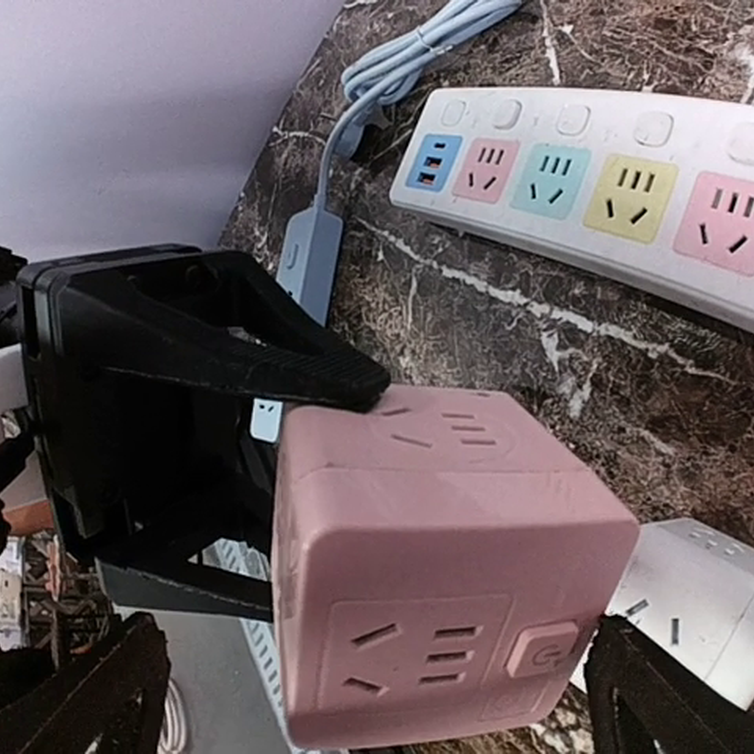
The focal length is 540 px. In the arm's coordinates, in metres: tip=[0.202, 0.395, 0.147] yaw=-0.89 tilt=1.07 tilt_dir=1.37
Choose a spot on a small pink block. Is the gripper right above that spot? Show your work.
Small pink block: pixel (450, 558)
Where the gripper would land: (380, 651)
Offset right in the image ≈ 0.024 m
Offset up in the image ≈ 0.019 m
Image right, in the arm's axes = (cos(yaw), sin(yaw)) = (cos(-0.89), sin(-0.89)) = (0.629, -0.777)
Image up, in the arm's axes = (-sin(yaw), cos(yaw)) = (0.777, 0.629)
Move = offset right × image right + offset up × image up = 0.024 × (0.629, -0.777) + 0.019 × (0.777, 0.629) = (0.030, -0.007) m
Target = tip + move = (0.202, 0.395) + (0.030, -0.007) = (0.232, 0.388) m
Length of the move = √(0.030² + (-0.007)²) = 0.031 m
Lined up (within 0.02 m)? 0.031 ≥ 0.02, so no
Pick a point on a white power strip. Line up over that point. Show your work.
White power strip: pixel (743, 212)
Where the gripper would land: (380, 651)
Offset right in the image ≈ 0.065 m
Offset up in the image ≈ 0.117 m
Image right, in the arm's axes = (cos(yaw), sin(yaw)) = (cos(-0.89), sin(-0.89)) = (0.629, -0.777)
Image up, in the arm's axes = (-sin(yaw), cos(yaw)) = (0.777, 0.629)
Move = offset right × image right + offset up × image up = 0.065 × (0.629, -0.777) + 0.117 × (0.777, 0.629) = (0.132, 0.023) m
Target = tip + move = (0.202, 0.395) + (0.132, 0.023) = (0.334, 0.418) m
Length of the move = √(0.132² + 0.023²) = 0.134 m
Lined up already (within 0.02 m)? 0.134 ≥ 0.02, so no
